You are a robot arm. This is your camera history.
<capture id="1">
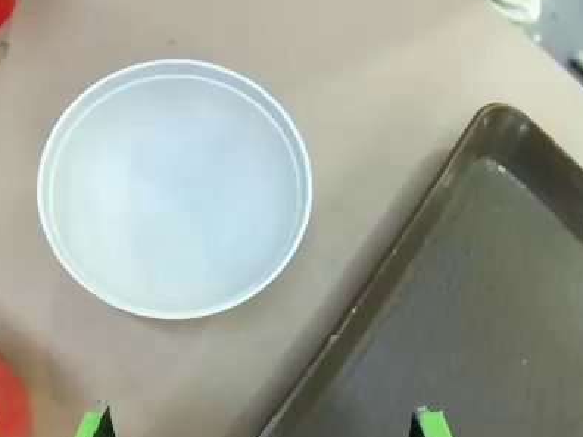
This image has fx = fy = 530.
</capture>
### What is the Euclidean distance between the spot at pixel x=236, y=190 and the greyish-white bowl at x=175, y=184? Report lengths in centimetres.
approx. 3.0 centimeters

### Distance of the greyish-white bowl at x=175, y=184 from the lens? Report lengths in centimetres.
approx. 25.8 centimeters

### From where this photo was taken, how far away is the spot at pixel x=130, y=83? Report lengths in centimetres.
approx. 22.6 centimeters

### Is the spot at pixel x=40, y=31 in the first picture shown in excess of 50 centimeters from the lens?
no

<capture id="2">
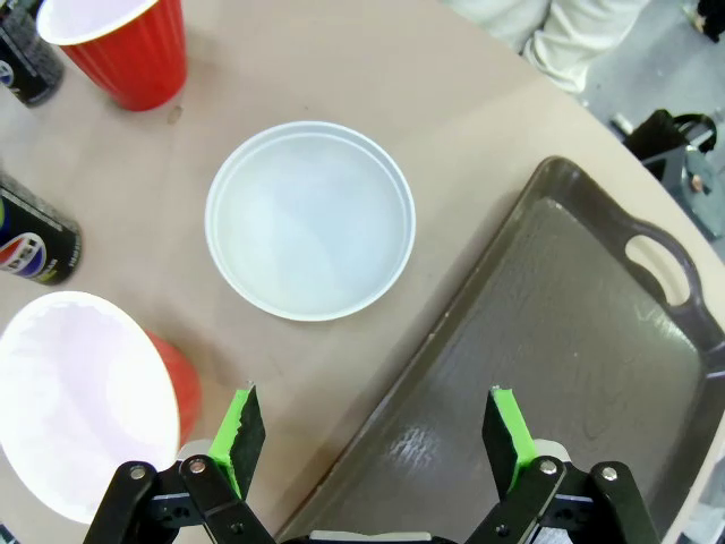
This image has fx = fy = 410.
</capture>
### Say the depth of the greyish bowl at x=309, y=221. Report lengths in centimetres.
approx. 26.0 centimeters

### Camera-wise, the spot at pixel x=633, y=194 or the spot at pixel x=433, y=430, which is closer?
the spot at pixel x=433, y=430

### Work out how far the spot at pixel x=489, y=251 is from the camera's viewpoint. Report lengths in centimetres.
approx. 25.0 centimeters

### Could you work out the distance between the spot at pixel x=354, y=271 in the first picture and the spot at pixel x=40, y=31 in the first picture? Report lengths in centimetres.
approx. 21.9 centimeters

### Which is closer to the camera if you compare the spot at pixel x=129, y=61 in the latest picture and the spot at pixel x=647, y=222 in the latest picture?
the spot at pixel x=129, y=61 in the latest picture

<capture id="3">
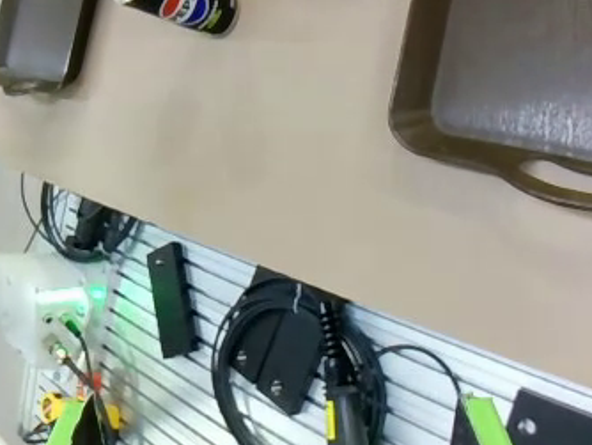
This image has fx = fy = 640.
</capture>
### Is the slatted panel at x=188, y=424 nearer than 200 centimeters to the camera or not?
yes

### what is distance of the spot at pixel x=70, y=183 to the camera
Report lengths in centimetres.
approx. 78.0 centimeters

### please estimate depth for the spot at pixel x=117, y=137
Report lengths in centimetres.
approx. 71.5 centimeters

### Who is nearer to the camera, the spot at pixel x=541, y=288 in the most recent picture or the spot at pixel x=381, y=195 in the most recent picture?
the spot at pixel x=541, y=288 in the most recent picture

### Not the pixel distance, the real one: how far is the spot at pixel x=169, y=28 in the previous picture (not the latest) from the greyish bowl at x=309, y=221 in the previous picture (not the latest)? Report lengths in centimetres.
approx. 15.6 centimeters

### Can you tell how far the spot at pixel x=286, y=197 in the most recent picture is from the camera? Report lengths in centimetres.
approx. 54.7 centimeters

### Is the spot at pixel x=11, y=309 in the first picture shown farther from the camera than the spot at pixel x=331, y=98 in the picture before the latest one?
no

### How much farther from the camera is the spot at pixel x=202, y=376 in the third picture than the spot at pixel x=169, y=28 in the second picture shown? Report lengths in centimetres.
60.8 centimeters

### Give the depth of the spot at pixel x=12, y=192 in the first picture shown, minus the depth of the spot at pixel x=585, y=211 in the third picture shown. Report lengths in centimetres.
-14.1 centimeters

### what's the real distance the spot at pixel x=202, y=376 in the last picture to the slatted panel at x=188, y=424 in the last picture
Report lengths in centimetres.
approx. 7.4 centimeters

